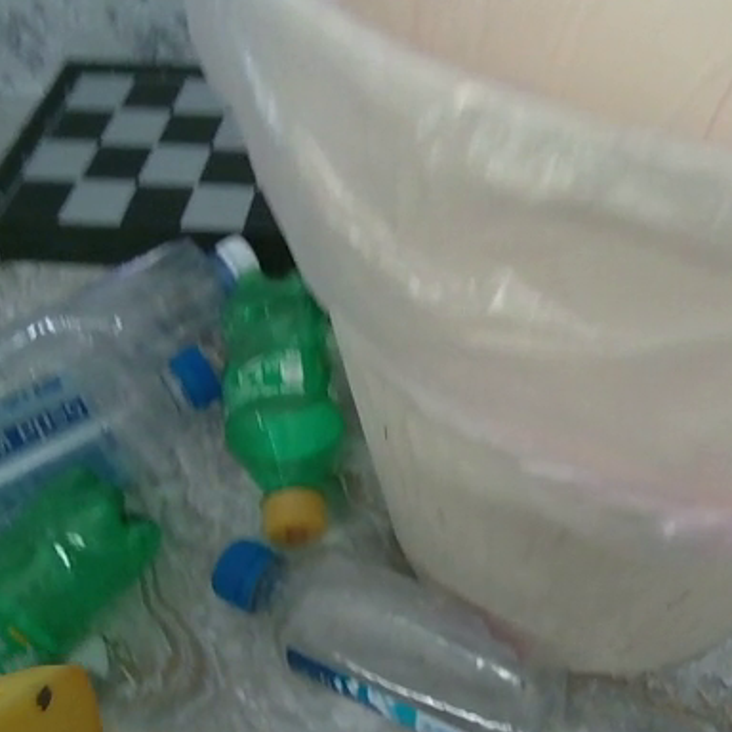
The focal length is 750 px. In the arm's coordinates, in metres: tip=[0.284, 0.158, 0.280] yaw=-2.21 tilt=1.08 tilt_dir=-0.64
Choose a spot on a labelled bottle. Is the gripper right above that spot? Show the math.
Labelled bottle: at (397, 647)
Where the gripper would land: below the image
Gap right in the image ≈ -0.028 m
Gap up in the image ≈ 0.080 m
Image right, in the arm's axes = (cos(yaw), sin(yaw)) = (cos(-2.21), sin(-2.21)) = (-0.597, -0.803)
Image up, in the arm's axes = (-sin(yaw), cos(yaw)) = (0.803, -0.597)
Move = gap right × image right + gap up × image up = -0.028 × (-0.597, -0.803) + 0.080 × (0.803, -0.597) = (0.081, -0.025) m
Target = tip + move = (0.284, 0.158) + (0.081, -0.025) = (0.365, 0.133) m
Length of the move = √(0.081² + (-0.025)²) = 0.085 m
Lined up (within 0.02 m)? 0.085 ≥ 0.02, so no
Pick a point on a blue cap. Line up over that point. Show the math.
Blue cap: at (248, 561)
Where the gripper would land: below the image
Gap right in the image ≈ -0.098 m
Gap up in the image ≈ 0.122 m
Image right, in the arm's axes = (cos(yaw), sin(yaw)) = (cos(-2.21), sin(-2.21)) = (-0.597, -0.803)
Image up, in the arm's axes = (-sin(yaw), cos(yaw)) = (0.803, -0.597)
Move = gap right × image right + gap up × image up = -0.098 × (-0.597, -0.803) + 0.122 × (0.803, -0.597) = (0.156, 0.006) m
Target = tip + move = (0.284, 0.158) + (0.156, 0.006) = (0.440, 0.164) m
Length of the move = √(0.156² + 0.006²) = 0.156 m
Lined up already (within 0.02 m)? 0.156 ≥ 0.02, so no
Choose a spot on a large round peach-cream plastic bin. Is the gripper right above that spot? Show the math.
Large round peach-cream plastic bin: at (675, 357)
Where the gripper would land: below the image
Gap right in the image ≈ 0.037 m
Gap up in the image ≈ 0.056 m
Image right, in the arm's axes = (cos(yaw), sin(yaw)) = (cos(-2.21), sin(-2.21)) = (-0.597, -0.803)
Image up, in the arm's axes = (-sin(yaw), cos(yaw)) = (0.803, -0.597)
Move = gap right × image right + gap up × image up = 0.037 × (-0.597, -0.803) + 0.056 × (0.803, -0.597) = (0.023, -0.063) m
Target = tip + move = (0.284, 0.158) + (0.023, -0.063) = (0.307, 0.095) m
Length of the move = √(0.023² + (-0.063)²) = 0.067 m
Lined up (within 0.02 m)? 0.067 ≥ 0.02, so no
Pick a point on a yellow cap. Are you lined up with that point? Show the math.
Yellow cap: at (294, 513)
Where the gripper would land: below the image
Gap right in the image ≈ -0.081 m
Gap up in the image ≈ 0.147 m
Image right, in the arm's axes = (cos(yaw), sin(yaw)) = (cos(-2.21), sin(-2.21)) = (-0.597, -0.803)
Image up, in the arm's axes = (-sin(yaw), cos(yaw)) = (0.803, -0.597)
Move = gap right × image right + gap up × image up = -0.081 × (-0.597, -0.803) + 0.147 × (0.803, -0.597) = (0.166, -0.023) m
Target = tip + move = (0.284, 0.158) + (0.166, -0.023) = (0.450, 0.135) m
Length of the move = √(0.166² + (-0.023)²) = 0.168 m
Lined up (within 0.02 m)? 0.168 ≥ 0.02, so no
